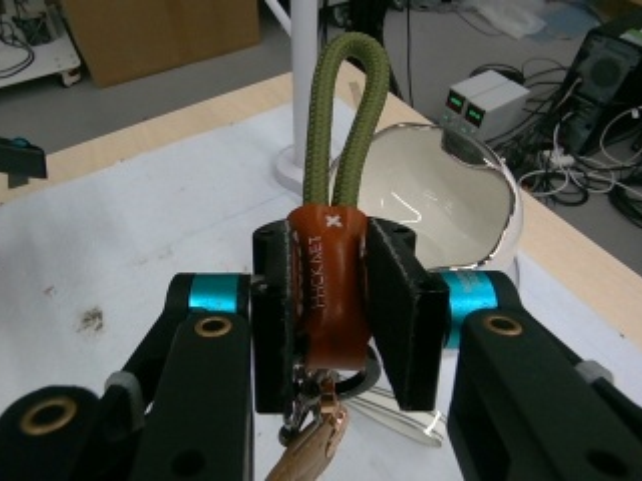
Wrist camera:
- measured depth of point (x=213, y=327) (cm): 6.9
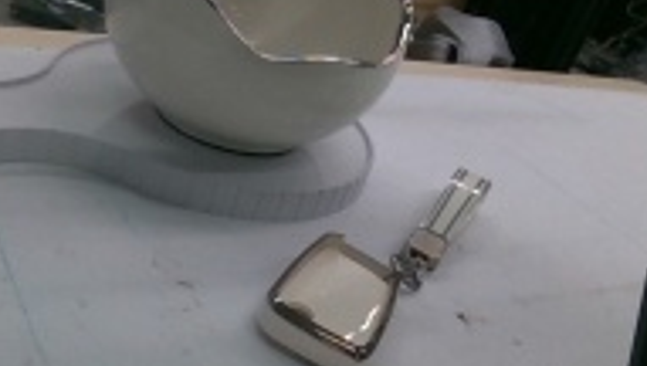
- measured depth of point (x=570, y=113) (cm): 61.6
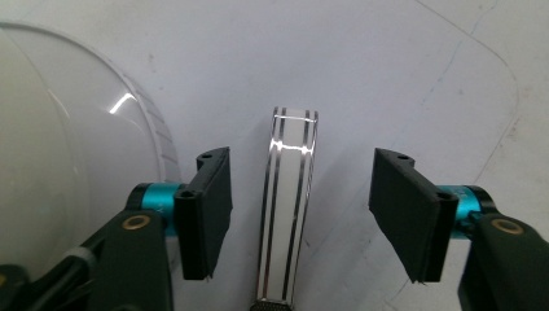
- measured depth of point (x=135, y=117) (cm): 11.3
